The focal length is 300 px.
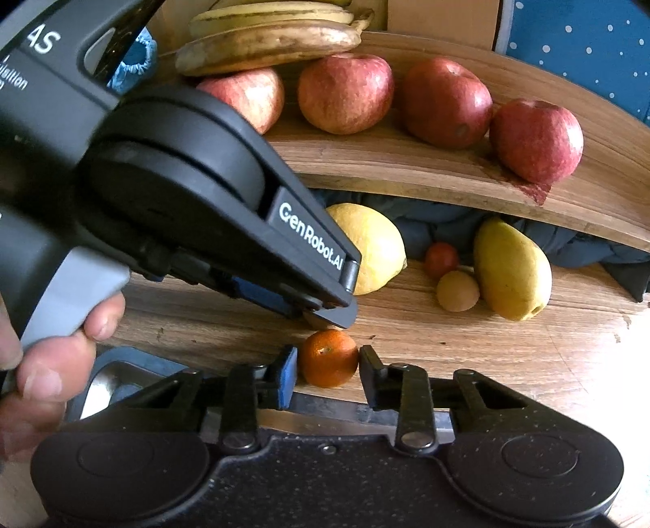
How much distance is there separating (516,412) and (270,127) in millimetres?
211

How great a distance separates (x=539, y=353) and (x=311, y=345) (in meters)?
0.16

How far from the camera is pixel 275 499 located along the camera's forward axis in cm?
3.9

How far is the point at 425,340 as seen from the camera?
0.18 meters

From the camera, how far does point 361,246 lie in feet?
0.54

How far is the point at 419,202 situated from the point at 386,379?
0.12m

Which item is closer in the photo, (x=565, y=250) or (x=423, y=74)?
(x=423, y=74)

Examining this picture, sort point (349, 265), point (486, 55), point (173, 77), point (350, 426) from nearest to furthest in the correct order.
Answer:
1. point (349, 265)
2. point (350, 426)
3. point (486, 55)
4. point (173, 77)

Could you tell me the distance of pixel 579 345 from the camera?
0.549ft

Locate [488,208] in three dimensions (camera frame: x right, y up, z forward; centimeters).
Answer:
(10.0, 4.5, 16.8)

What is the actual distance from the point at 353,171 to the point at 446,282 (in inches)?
3.55

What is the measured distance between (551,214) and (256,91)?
0.21m

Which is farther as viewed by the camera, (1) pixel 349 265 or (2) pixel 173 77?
(2) pixel 173 77

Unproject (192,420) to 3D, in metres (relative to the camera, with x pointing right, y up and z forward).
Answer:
(-0.032, -0.033, 0.060)

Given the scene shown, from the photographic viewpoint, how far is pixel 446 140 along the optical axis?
0.17 metres

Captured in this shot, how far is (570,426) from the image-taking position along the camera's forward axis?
4.8cm

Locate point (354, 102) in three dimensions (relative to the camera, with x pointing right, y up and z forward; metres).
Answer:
(0.016, 0.108, 0.161)

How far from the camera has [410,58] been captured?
0.589ft

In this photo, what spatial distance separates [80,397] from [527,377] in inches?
11.59

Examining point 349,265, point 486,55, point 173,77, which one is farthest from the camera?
point 173,77

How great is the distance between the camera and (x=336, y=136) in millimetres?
195

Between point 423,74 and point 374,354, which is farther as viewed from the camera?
point 423,74

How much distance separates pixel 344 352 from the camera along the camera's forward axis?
0.14 meters
